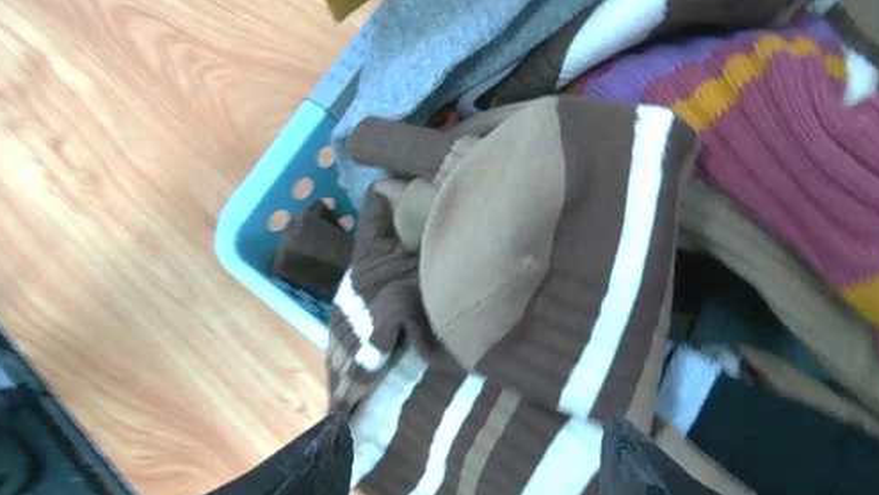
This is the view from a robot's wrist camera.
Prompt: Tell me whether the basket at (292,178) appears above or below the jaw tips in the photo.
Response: above

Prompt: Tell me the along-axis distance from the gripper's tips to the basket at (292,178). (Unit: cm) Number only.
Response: 14

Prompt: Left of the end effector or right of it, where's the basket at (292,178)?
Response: left

